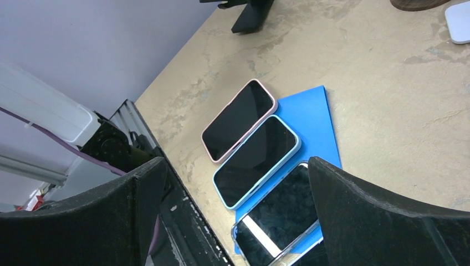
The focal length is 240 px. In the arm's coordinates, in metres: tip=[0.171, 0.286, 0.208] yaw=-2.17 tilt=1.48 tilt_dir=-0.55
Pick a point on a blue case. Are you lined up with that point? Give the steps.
Blue case: pixel (263, 179)
Spot straight below the gripper: (323, 224)
Error right in the image: about -0.067 m
Error up in the image: about 0.067 m
Image right, in the arm's axes = (cos(yaw), sin(yaw)) = (cos(-2.17), sin(-2.17)) = (-0.564, -0.826)
Image up, in the arm's axes = (-sin(yaw), cos(yaw)) = (0.826, -0.564)
Move = error right * image right + error up * image up = -0.067 * (-0.564, -0.826) + 0.067 * (0.826, -0.564) = (0.093, 0.018) m
Goal = tip + move = (0.171, 0.286) + (0.093, 0.018) = (0.264, 0.304) m
Length of the move = sqrt(0.093^2 + 0.018^2) = 0.095 m
Lined up (within 0.02 m)? 0.095 >= 0.02, so no
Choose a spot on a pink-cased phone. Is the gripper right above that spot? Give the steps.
Pink-cased phone: pixel (271, 110)
Spot straight below the gripper: (323, 224)
Error right in the image: about -0.039 m
Error up in the image: about 0.170 m
Image right, in the arm's axes = (cos(yaw), sin(yaw)) = (cos(-2.17), sin(-2.17)) = (-0.564, -0.826)
Image up, in the arm's axes = (-sin(yaw), cos(yaw)) = (0.826, -0.564)
Move = error right * image right + error up * image up = -0.039 * (-0.564, -0.826) + 0.170 * (0.826, -0.564) = (0.162, -0.064) m
Goal = tip + move = (0.171, 0.286) + (0.162, -0.064) = (0.333, 0.222) m
Length of the move = sqrt(0.162^2 + (-0.064)^2) = 0.174 m
Lined up (within 0.02 m)? 0.174 >= 0.02, so no
